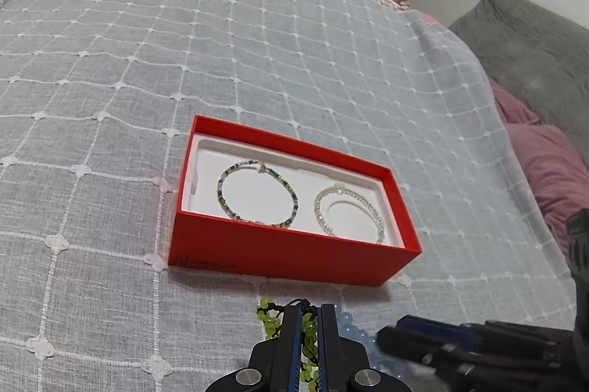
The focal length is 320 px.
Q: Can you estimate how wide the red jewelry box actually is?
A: 10.9 cm
